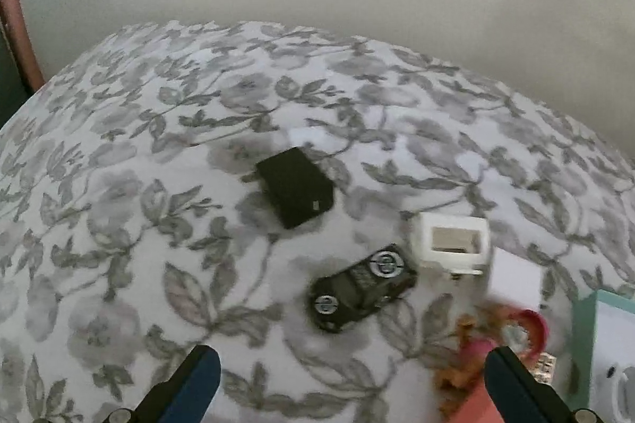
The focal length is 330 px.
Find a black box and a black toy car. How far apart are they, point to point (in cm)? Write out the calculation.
Black box: pixel (297, 188), depth ≈ 21.4 cm
Black toy car: pixel (341, 299), depth ≈ 19.2 cm
Difference in the image plane ≈ 7.7 cm
Depth difference = 21.4 - 19.2 = 2.2 cm
Total distance = sqrt(difference in the image plane^2 + depth difference^2) = sqrt(7.7^2 + 2.2^2) = 8.0 cm
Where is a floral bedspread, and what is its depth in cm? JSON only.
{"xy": [113, 234], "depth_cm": 21.7}
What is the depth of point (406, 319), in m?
0.208
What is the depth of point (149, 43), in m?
0.391
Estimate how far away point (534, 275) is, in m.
0.202
